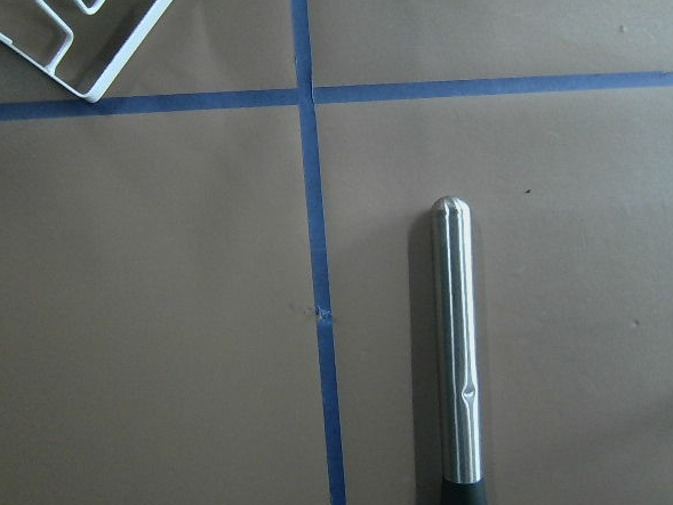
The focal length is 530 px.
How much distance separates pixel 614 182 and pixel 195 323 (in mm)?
281

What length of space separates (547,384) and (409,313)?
105 mm

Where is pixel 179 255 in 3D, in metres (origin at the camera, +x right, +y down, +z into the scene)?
(-0.094, 0.002, 0.320)

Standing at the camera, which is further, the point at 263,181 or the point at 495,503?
the point at 495,503

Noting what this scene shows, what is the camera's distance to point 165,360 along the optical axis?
0.322 metres

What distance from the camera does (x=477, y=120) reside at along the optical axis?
33.4 cm

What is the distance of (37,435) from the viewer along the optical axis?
317 mm

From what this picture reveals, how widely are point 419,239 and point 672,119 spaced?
0.186 meters

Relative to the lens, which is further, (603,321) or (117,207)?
(603,321)

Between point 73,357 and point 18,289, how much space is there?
50mm

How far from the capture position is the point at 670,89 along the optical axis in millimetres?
345

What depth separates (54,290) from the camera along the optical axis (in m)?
0.314

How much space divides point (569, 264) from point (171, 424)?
0.271 m

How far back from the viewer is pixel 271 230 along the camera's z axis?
32.5 centimetres

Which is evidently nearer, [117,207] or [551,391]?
[117,207]

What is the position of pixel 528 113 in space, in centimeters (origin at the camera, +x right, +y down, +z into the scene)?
(12.2, -8.8, 33.7)

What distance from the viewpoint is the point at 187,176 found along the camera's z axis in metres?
0.318

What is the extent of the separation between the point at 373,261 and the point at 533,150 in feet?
0.409

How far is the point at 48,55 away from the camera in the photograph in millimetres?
306

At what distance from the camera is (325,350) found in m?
0.332

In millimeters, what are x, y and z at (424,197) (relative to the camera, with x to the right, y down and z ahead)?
(55, -35, 333)
